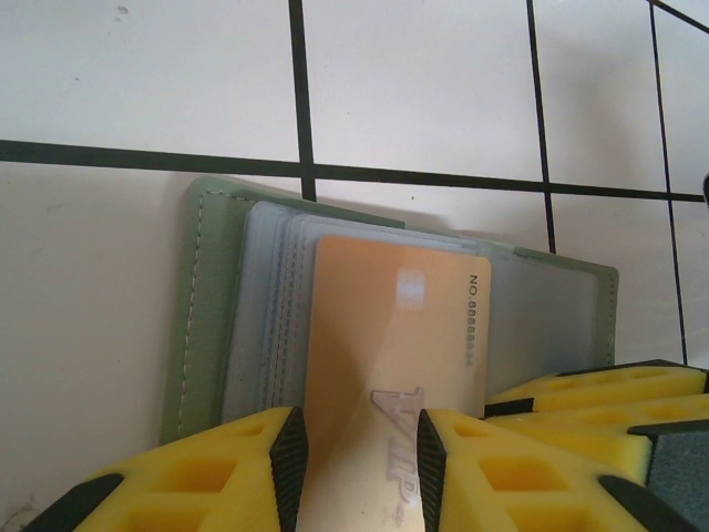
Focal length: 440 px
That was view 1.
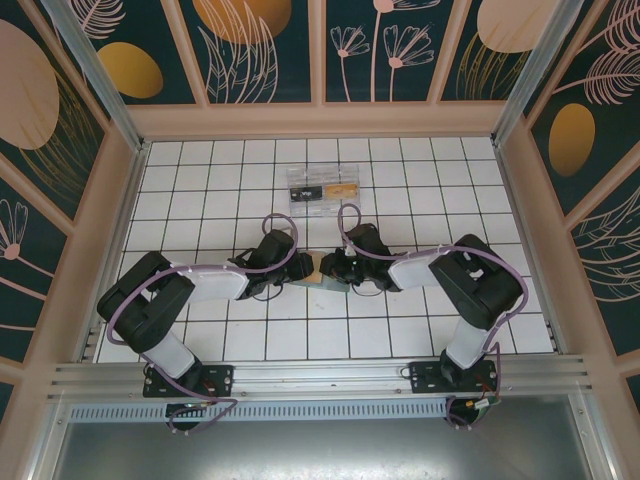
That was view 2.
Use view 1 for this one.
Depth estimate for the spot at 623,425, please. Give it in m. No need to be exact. 0.10 metres.
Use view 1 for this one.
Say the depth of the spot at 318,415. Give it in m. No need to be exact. 0.10 metres.
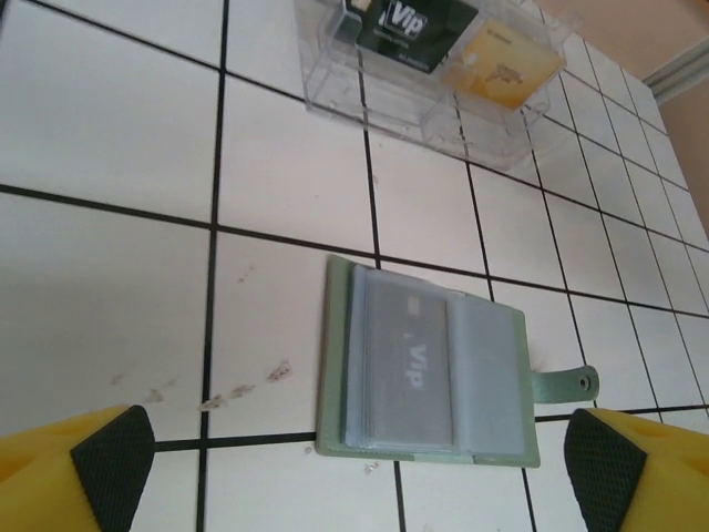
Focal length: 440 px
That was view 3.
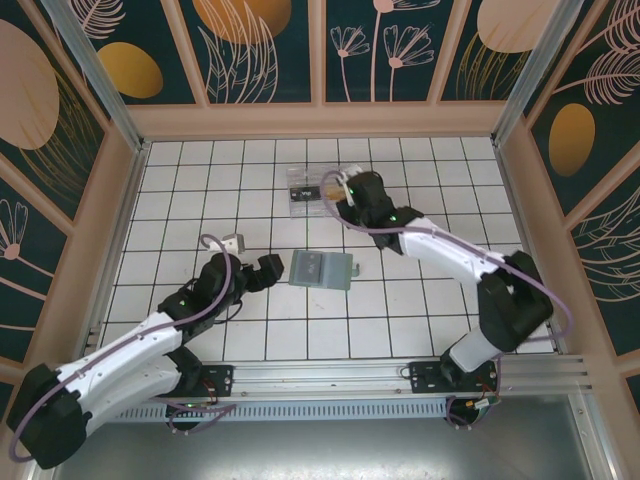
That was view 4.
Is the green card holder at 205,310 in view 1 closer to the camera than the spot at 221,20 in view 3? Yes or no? Yes.
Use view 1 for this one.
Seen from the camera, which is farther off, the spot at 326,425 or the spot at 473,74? The spot at 473,74.
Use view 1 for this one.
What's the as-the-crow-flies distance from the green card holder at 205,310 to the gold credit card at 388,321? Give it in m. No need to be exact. 0.04 metres.
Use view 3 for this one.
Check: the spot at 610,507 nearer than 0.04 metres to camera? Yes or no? No.
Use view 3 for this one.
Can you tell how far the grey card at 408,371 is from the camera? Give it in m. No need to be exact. 0.24 metres.
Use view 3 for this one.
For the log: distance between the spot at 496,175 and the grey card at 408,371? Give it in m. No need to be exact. 0.21 metres.
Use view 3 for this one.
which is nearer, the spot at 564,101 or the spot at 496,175 The spot at 496,175.
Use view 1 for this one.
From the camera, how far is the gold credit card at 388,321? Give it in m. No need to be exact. 0.11 metres.
